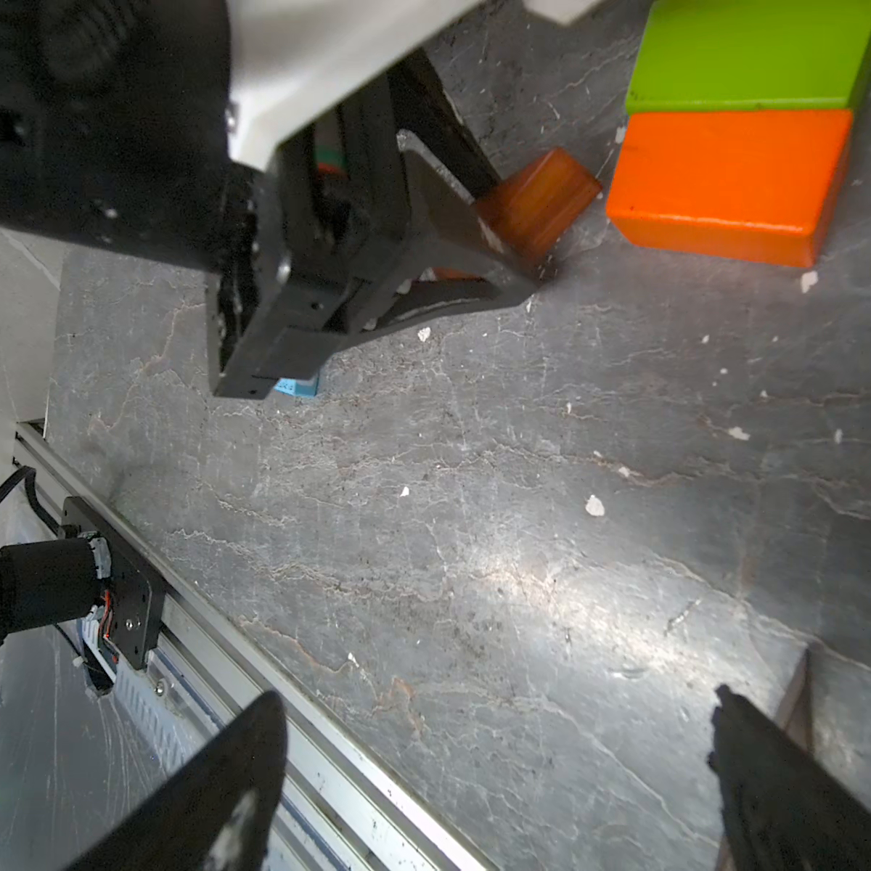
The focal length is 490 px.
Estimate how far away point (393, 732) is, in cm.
24.0
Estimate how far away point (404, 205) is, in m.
0.110
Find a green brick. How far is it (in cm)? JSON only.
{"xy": [729, 56], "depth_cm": 13.6}
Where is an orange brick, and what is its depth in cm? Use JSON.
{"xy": [724, 186], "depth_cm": 13.6}
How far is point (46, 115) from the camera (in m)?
0.086
